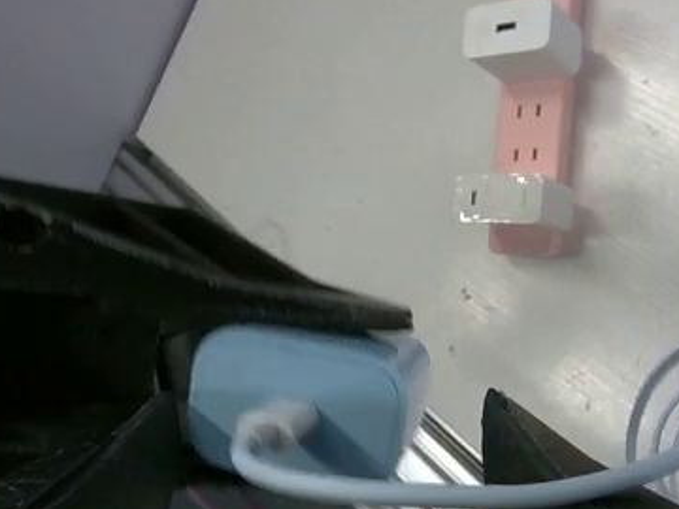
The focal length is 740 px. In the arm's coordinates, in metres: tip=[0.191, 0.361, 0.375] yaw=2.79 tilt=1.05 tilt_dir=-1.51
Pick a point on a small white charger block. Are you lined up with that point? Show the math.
Small white charger block: at (523, 40)
Spot straight below the gripper: (326, 412)
Error right in the picture: about -0.072 m, ignoring height (the point only appears right of the landing spot because of the viewpoint)
Error up in the picture: about 0.191 m
Picture right, in the arm's axes = (cos(yaw), sin(yaw)) = (cos(2.79), sin(2.79)) = (-0.939, 0.344)
Picture up, in the arm's axes = (-sin(yaw), cos(yaw)) = (-0.344, -0.939)
Move = error right * picture right + error up * picture up = -0.072 * (-0.939, 0.344) + 0.191 * (-0.344, -0.939) = (0.002, -0.204) m
Target = tip + move = (0.191, 0.361) + (0.002, -0.204) = (0.193, 0.157) m
Length of the move = sqrt(0.002^2 + (-0.204)^2) = 0.204 m
Lined up (within 0.02 m)? 0.204 >= 0.02, so no
